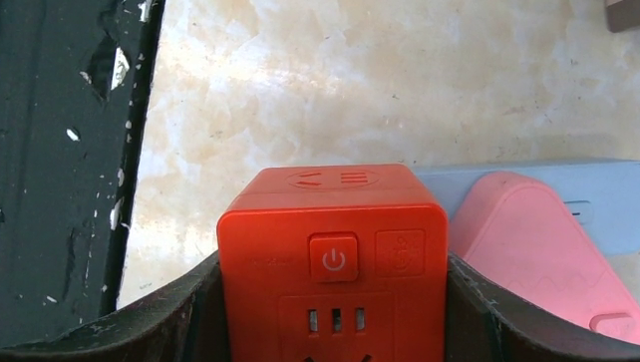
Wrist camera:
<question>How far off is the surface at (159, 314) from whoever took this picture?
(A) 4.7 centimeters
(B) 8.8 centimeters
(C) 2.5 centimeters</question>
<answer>B</answer>
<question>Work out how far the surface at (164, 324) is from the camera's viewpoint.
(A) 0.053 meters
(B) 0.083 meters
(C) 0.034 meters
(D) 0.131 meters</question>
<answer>B</answer>
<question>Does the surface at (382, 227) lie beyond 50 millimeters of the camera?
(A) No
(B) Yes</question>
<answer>B</answer>
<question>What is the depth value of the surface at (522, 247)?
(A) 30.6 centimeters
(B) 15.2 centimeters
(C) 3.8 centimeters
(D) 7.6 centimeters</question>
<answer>B</answer>
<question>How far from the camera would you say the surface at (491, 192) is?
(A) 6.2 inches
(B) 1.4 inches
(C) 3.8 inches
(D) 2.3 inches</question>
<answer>A</answer>
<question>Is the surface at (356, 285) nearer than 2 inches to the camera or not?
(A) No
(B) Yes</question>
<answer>A</answer>
